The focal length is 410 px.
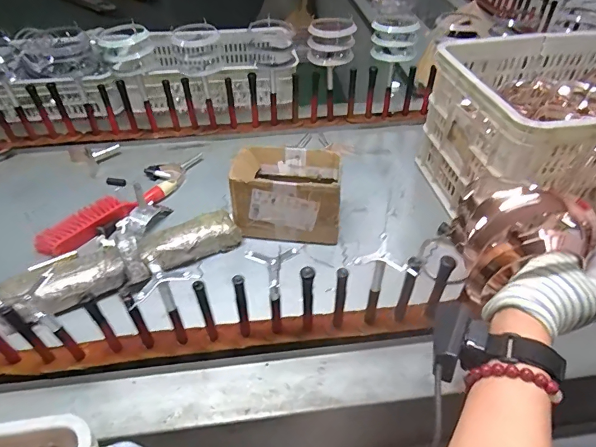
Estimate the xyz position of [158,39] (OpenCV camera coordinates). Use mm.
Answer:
(-332, -437, 986)

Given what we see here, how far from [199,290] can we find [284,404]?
0.209 m

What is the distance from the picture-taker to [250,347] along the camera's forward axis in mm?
651

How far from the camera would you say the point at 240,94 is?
46.89 inches

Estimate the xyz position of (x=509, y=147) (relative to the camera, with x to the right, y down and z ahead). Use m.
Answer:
(0.347, -0.125, 0.680)

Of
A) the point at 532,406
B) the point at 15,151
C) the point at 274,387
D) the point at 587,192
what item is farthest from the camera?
the point at 15,151

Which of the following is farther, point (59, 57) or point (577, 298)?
point (59, 57)

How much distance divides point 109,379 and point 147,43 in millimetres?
740

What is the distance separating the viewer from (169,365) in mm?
635

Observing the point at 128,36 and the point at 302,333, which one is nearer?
the point at 302,333

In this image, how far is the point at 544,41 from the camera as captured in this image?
2.917 ft

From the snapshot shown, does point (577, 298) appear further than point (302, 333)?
No

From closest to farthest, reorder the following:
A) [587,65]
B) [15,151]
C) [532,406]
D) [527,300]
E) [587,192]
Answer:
[532,406] → [527,300] → [587,192] → [587,65] → [15,151]

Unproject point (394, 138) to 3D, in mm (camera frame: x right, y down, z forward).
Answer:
(260, -227, 1114)

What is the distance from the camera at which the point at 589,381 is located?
0.639m

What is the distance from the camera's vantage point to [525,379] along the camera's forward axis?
12.54 inches

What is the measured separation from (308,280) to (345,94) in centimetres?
66.5

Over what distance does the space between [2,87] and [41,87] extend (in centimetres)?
10.4

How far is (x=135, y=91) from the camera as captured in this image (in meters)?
1.090

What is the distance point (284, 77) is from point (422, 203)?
526mm

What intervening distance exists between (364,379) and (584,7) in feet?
4.405

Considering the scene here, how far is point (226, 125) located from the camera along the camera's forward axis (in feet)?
3.625

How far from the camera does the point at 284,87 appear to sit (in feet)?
3.951
